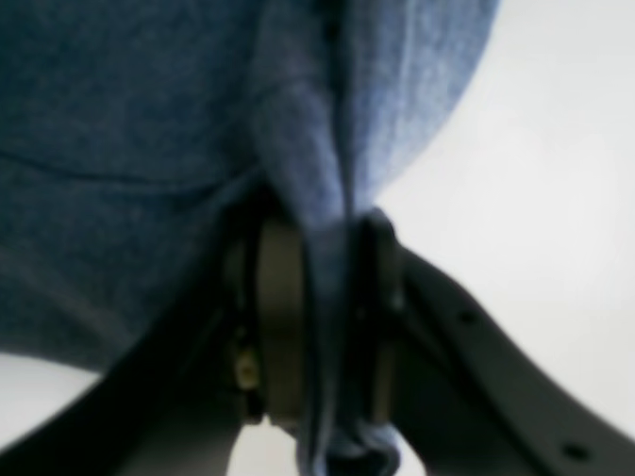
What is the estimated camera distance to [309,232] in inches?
3.58

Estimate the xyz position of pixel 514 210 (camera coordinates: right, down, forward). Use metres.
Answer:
(0.050, -0.007, 0.130)

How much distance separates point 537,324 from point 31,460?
12.3 cm

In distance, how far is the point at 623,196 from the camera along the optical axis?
129 mm

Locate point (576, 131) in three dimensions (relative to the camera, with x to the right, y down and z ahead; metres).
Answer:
(0.063, -0.026, 0.125)

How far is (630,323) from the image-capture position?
0.137 metres

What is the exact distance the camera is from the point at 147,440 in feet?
0.194

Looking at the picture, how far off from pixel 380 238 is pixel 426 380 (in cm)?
2.7

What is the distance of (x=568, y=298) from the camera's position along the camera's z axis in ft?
0.445

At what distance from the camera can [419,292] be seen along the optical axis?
86 mm

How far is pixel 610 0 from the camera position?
0.120 meters

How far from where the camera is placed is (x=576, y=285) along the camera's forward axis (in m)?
0.134

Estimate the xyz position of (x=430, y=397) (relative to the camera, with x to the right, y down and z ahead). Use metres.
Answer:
(0.017, 0.024, 0.076)

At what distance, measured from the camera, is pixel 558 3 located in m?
0.120

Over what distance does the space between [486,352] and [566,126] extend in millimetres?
77
